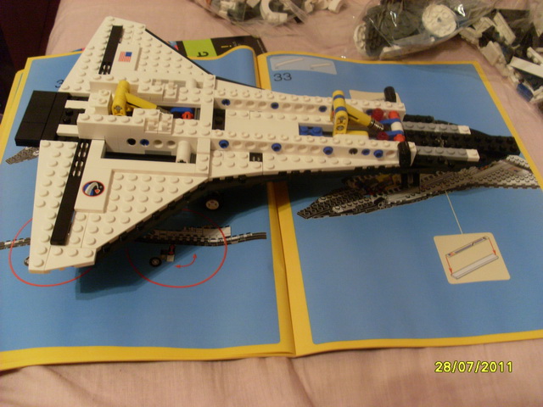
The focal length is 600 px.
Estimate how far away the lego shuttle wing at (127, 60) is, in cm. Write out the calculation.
Edge pixels: (60, 90), (211, 74)
Actual size ≈ 11.1 cm
Size in pixels = √((211 − 60)² + (90 − 74)²) = 152 px
Distance = focal length × actual size / size in pixels = 600 × 11.1 / 152 = 43.8 cm
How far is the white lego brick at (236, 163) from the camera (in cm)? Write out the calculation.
Edge pixels: (210, 163), (262, 165)
Actual size ≈ 3.2 cm
Size in pixels = √((262 − 210)² + (165 − 163)²) = 52 px
Distance = focal length × actual size / size in pixels = 600 × 3.2 / 52 = 36.9 cm
